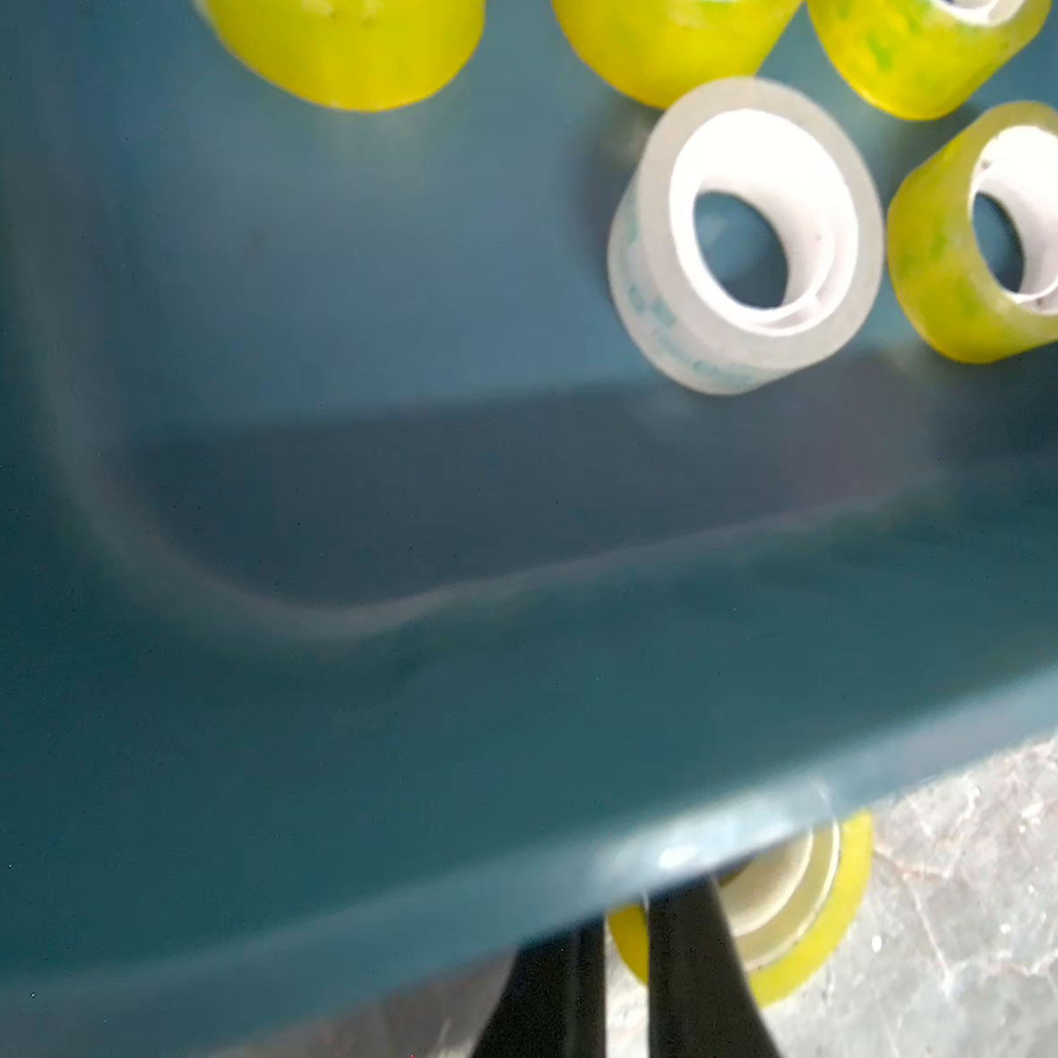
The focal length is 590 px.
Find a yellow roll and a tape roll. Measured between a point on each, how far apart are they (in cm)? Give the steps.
Yellow roll: at (914, 53), depth ≈ 12.2 cm
Tape roll: at (744, 137), depth ≈ 10.5 cm
Gap across the image ≈ 4.7 cm
Depth gap = 12.2 - 10.5 = 1.7 cm
Total distance = √(gap across the image² + depth gap²) = √(4.7² + 1.7²) = 5.0 cm
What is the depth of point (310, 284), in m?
0.097
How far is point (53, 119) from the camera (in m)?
0.088
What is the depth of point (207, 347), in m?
0.092
